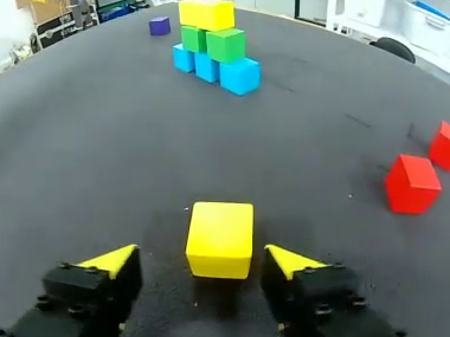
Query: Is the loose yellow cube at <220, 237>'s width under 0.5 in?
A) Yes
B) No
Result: B) No
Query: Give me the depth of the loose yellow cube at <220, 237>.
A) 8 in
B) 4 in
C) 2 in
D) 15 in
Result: B) 4 in
